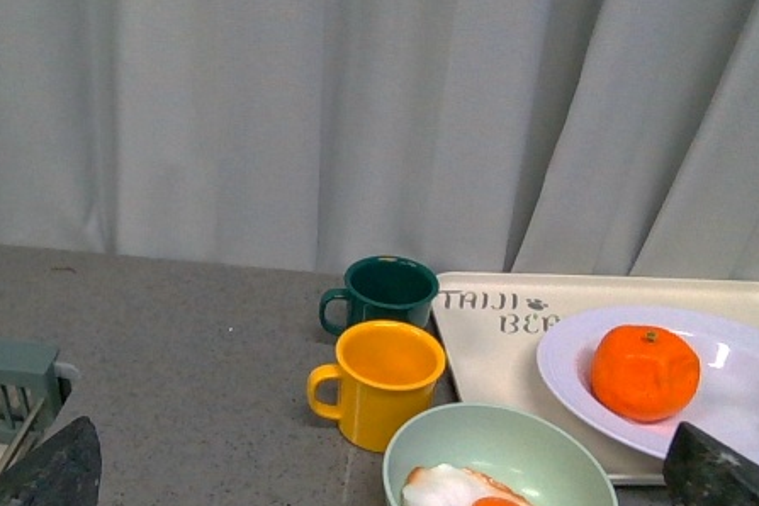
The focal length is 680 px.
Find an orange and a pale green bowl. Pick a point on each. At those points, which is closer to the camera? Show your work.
Orange: pixel (646, 369), depth: about 49.8 cm
Pale green bowl: pixel (506, 444), depth: about 44.5 cm
Depths: 44.5 < 49.8
Closer to the camera: pale green bowl
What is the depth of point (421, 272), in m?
0.563
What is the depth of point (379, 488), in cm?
45.6
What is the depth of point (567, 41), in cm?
56.7
